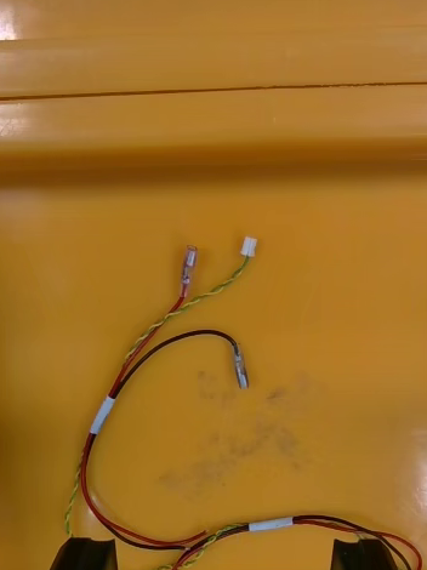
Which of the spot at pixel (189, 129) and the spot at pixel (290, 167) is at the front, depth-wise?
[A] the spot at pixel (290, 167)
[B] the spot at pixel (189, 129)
[B]
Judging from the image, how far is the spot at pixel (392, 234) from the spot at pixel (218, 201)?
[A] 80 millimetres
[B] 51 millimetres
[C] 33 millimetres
[A]
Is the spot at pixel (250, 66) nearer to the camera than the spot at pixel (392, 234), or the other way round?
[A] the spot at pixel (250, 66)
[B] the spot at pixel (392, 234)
[A]
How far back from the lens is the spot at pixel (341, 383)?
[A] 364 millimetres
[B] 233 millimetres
[B]
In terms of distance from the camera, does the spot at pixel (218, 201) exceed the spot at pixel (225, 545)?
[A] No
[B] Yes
[A]
